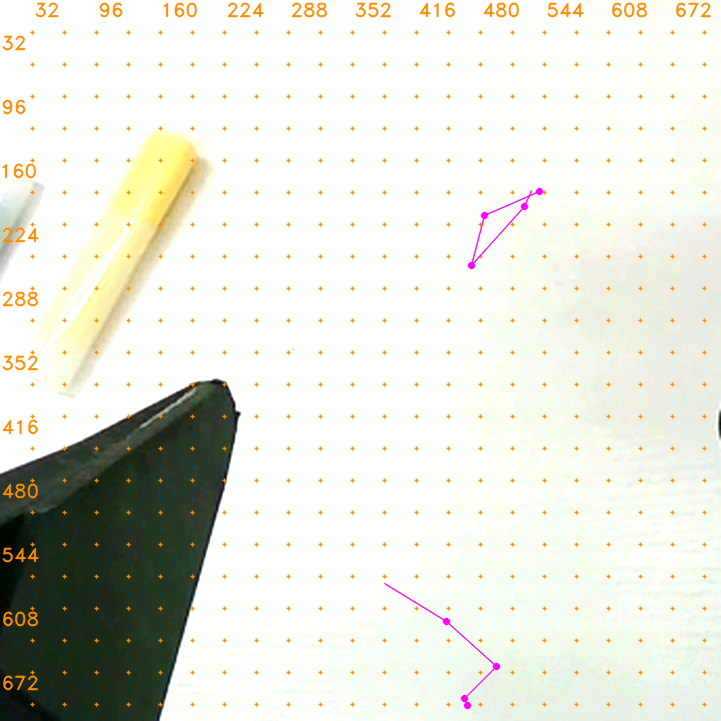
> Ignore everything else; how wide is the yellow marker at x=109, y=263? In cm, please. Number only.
2.2
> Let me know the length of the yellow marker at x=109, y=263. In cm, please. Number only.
11.6
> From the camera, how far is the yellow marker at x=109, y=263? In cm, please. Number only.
33.9
